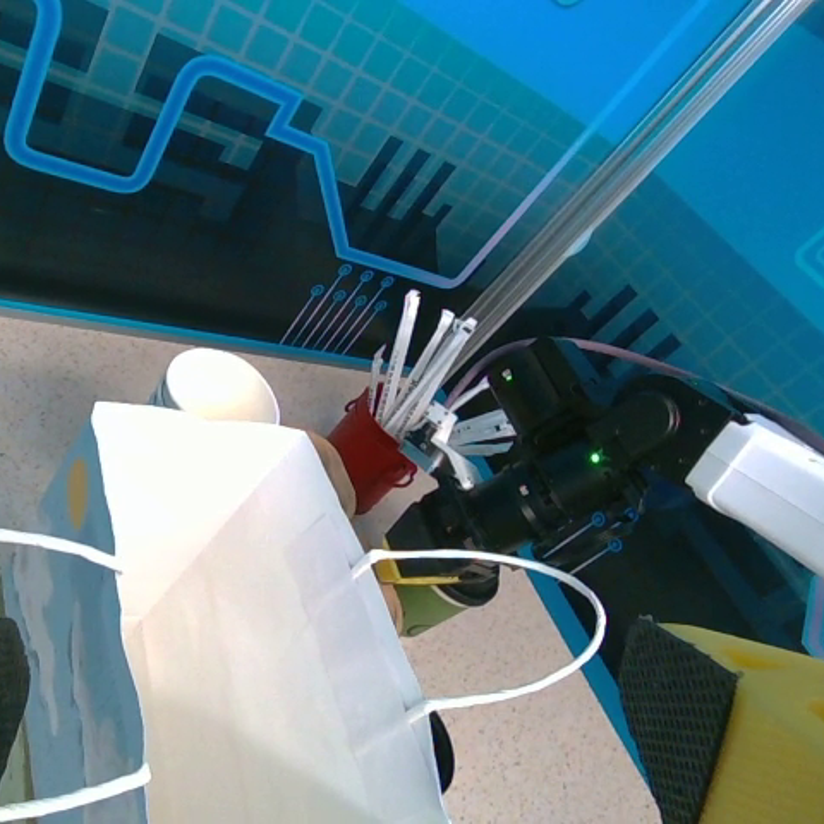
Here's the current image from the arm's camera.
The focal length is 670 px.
Input: how much left or right till im lined up with the bag near (273, 704)
Answer in a sentence.
Output: Seen from the wrist camera, the bag near (273, 704) is offset from the fingertips by 0.025 m to the left.
Input: What's the approach-axis offset to the bag near (273, 704) from the fingertips? Answer in a sentence.
Output: Along the tool axis, the bag near (273, 704) sits beyond the tool tip by 0.164 m.
